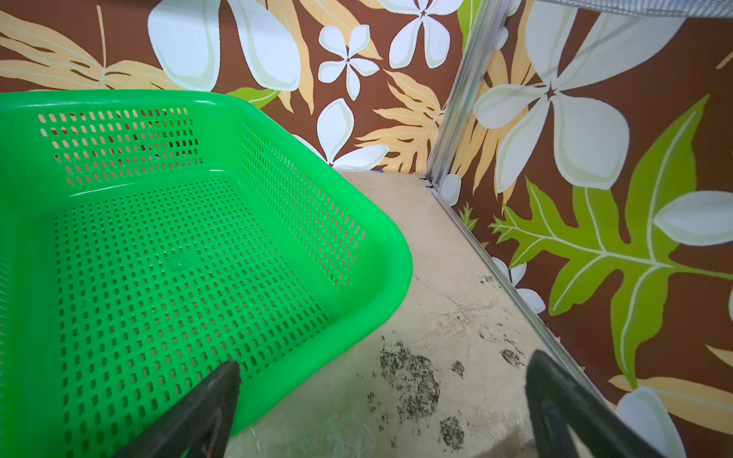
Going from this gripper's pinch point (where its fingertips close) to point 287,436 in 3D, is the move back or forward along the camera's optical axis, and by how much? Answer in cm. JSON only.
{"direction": "forward", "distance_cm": 7.8}

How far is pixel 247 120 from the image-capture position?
0.325 m

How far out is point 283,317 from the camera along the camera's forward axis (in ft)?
0.751

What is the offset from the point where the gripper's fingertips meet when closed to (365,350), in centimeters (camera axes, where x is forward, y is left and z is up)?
(13.2, 0.0, -5.0)

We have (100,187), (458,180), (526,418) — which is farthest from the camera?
(458,180)

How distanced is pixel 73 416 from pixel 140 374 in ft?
0.107

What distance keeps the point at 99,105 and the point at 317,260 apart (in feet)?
0.932

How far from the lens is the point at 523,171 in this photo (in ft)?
1.211

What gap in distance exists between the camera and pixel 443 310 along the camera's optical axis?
0.274 metres

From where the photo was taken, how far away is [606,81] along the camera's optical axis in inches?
10.65

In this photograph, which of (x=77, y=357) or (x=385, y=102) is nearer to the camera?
(x=77, y=357)

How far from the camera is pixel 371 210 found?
209 mm

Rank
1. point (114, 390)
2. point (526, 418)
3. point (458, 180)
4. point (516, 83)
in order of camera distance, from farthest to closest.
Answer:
1. point (458, 180)
2. point (516, 83)
3. point (114, 390)
4. point (526, 418)

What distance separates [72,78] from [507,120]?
601mm

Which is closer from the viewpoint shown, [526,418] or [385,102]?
[526,418]

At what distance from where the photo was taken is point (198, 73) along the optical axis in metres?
0.361

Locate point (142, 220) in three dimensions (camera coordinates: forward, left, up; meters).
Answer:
(0.281, 0.243, 0.008)

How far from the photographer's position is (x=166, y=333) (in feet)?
0.656

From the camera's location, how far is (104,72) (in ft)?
1.097

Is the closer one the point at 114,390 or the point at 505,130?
the point at 114,390

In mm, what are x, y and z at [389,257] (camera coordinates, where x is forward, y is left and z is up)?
(174, -17, -19)

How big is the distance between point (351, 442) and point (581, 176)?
34.4 centimetres

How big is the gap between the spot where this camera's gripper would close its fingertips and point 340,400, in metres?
0.123

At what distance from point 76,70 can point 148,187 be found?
0.168m

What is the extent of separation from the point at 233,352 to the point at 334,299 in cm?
9.2

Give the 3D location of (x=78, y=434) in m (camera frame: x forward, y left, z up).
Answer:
(0.148, 0.165, -0.111)

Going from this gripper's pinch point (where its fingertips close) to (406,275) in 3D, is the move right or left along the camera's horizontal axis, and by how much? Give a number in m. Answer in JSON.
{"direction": "right", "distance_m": 0.025}
